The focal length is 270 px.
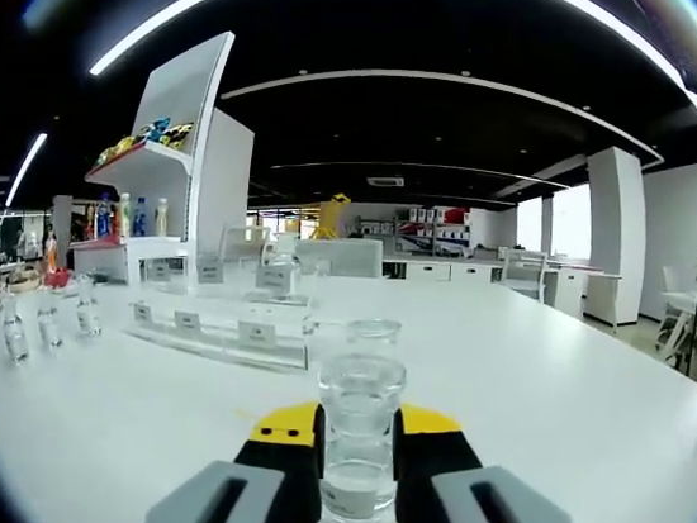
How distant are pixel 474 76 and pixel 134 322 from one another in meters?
3.160

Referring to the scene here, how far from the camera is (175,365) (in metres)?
0.256

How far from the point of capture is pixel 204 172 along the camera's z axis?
2.707 m

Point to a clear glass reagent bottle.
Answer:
[360,396]

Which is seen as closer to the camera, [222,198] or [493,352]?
[493,352]

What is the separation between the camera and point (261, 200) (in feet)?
18.366

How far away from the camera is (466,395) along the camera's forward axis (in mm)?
220

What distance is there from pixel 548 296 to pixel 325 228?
244.3cm

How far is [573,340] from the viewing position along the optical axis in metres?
0.328

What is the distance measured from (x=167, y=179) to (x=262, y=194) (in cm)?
483.8

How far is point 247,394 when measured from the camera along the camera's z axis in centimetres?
22.2

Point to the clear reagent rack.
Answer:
[218, 328]

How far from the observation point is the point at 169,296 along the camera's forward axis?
0.341m

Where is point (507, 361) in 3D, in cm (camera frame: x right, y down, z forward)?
(20.9, 13.0, 28.7)

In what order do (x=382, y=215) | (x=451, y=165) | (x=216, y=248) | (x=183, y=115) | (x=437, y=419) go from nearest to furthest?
(x=437, y=419), (x=183, y=115), (x=216, y=248), (x=451, y=165), (x=382, y=215)

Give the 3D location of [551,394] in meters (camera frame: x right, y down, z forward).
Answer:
(0.213, 0.137, 0.192)

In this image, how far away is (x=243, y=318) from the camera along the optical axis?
30.6cm

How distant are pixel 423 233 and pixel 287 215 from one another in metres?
2.893

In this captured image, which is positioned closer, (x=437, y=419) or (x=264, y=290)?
(x=437, y=419)
